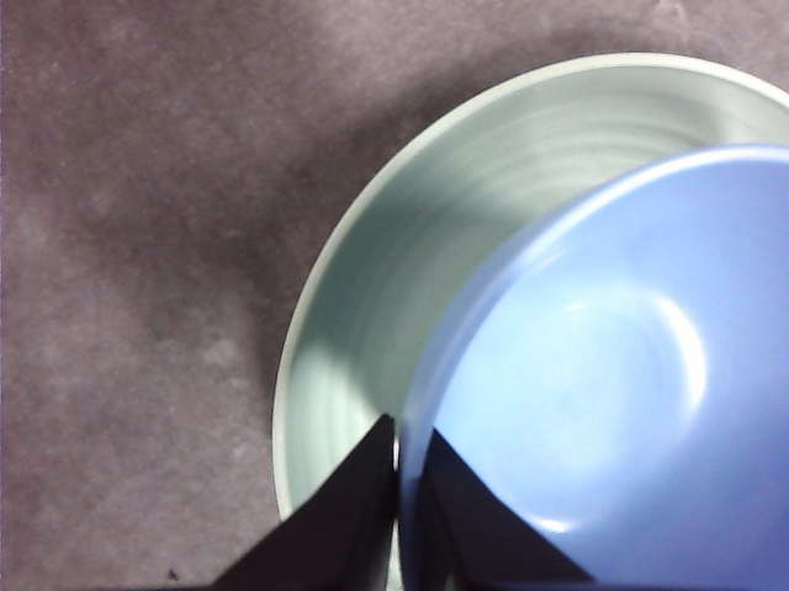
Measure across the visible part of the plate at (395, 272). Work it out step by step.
Actual size ≈ 14.6 cm
Edge pixels: (276, 381), (706, 63)
Size in the image = √((706 − 276)² + (381 − 63)²) = 535 px
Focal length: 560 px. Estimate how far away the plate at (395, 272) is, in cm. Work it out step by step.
Depth = focal length × actual size / size in the image = 560 × 14.6 / 535 = 15.3 cm
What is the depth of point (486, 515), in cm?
8.1
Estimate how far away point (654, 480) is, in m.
0.166
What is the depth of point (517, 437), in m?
0.162
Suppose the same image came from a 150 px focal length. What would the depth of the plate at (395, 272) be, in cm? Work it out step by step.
Depth = focal length × actual size / size in the image = 150 × 14.6 / 535 = 4.1 cm
